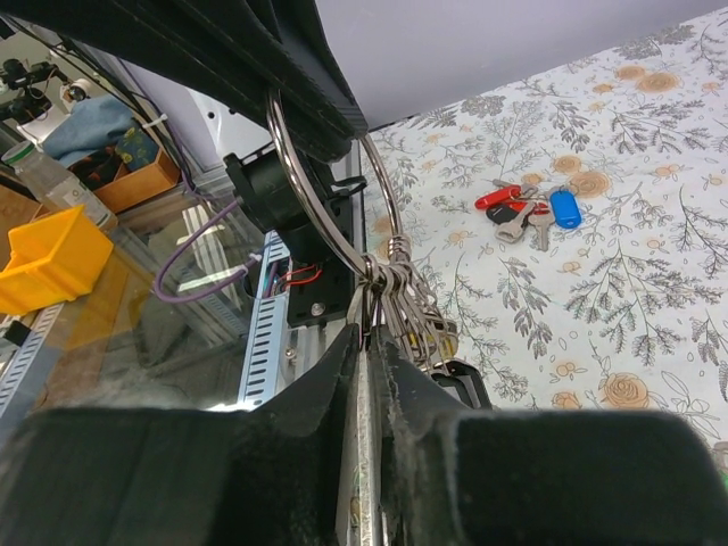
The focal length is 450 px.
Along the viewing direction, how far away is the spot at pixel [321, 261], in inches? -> I'd say 18.8 inches.
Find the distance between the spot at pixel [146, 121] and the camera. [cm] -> It's roughly 68.4 centimetres from the lens.
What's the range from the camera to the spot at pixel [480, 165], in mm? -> Estimated at 513 millimetres.
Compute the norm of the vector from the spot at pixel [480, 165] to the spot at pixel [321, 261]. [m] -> Roughly 0.215 metres.
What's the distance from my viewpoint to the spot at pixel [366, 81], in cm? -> 67.5 centimetres, roughly.
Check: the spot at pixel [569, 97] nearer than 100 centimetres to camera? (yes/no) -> Yes
